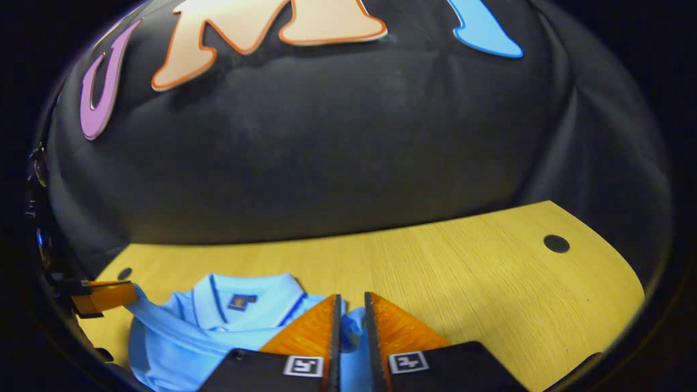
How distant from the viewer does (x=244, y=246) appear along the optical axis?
0.344 m

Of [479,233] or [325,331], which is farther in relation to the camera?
[479,233]

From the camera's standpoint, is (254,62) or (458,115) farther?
(458,115)

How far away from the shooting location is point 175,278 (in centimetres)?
26.0

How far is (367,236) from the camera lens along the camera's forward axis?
33.5 centimetres

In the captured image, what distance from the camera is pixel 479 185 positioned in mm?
321

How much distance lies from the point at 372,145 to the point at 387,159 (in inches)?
1.18

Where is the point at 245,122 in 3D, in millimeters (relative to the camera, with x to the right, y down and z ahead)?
(-140, -114, 256)

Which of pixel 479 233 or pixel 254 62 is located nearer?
pixel 254 62

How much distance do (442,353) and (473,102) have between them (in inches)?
13.48

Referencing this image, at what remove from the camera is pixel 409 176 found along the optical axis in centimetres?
30.5

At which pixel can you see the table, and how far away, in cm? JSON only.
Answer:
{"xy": [471, 279], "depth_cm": 21.3}

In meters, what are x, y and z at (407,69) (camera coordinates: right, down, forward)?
(0.079, -0.195, 0.240)

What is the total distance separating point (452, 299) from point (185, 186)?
42.5 centimetres

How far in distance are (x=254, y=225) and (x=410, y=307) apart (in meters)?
0.271

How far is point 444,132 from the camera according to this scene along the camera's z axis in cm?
27.9

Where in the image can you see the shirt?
[187,340]

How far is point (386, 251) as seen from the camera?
294 millimetres

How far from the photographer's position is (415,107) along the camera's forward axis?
0.262 metres
